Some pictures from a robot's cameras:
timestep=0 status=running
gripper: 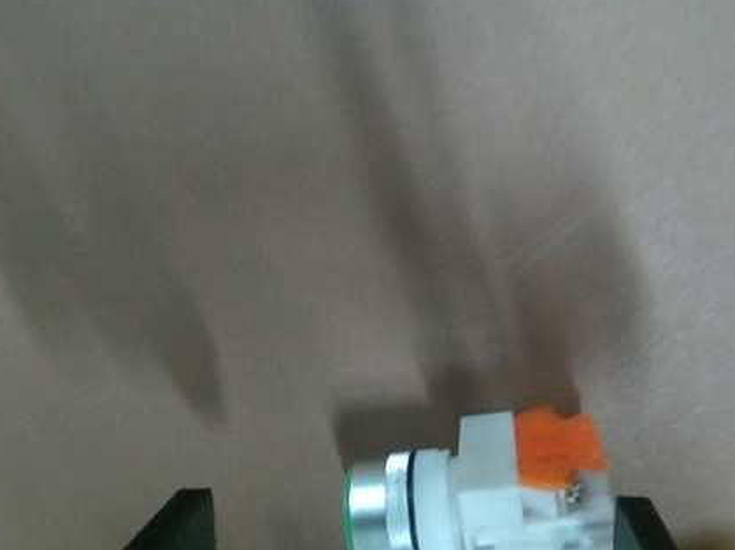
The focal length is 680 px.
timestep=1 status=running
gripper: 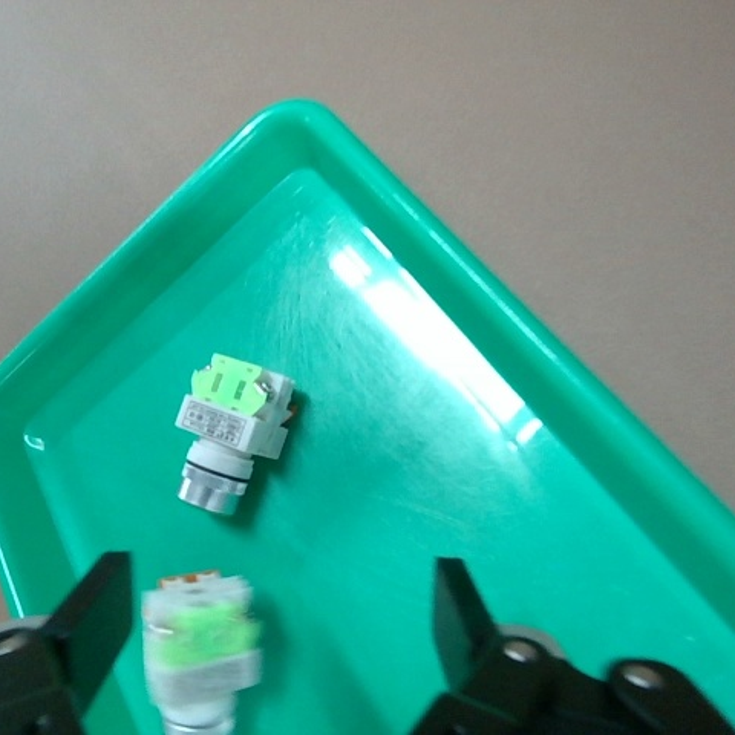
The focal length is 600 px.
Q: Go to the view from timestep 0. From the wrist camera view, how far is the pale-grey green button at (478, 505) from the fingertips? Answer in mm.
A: 25 mm
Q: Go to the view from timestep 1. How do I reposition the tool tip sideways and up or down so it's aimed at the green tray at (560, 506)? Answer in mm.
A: Right by 95 mm, up by 12 mm
